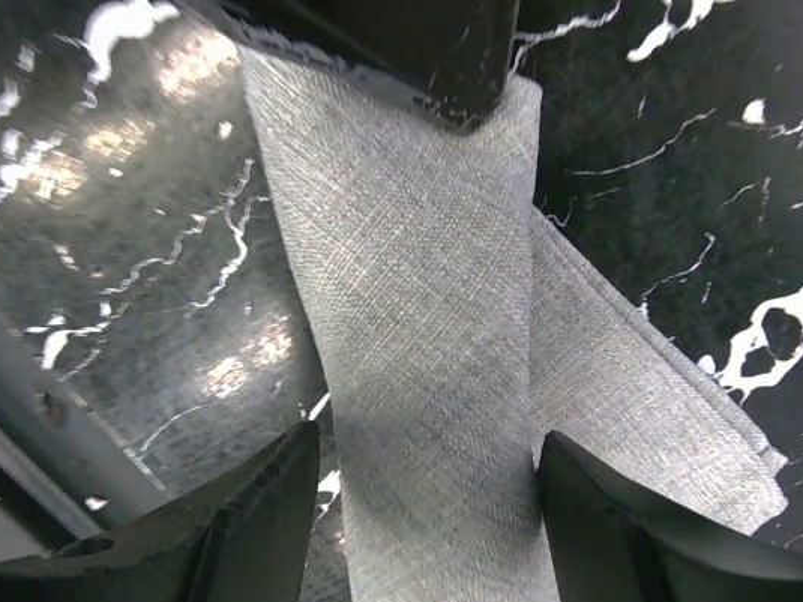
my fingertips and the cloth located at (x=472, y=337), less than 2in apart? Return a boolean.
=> True
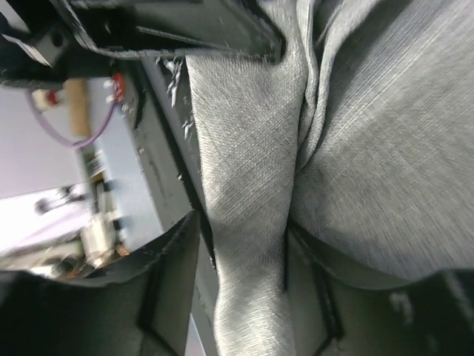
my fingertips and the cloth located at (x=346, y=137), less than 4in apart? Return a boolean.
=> True
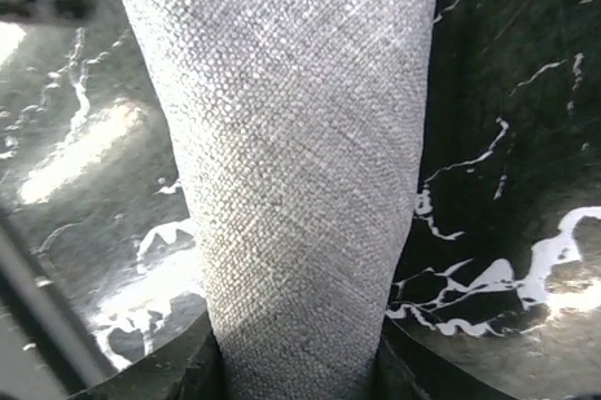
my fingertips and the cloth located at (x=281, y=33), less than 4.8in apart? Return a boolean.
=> True
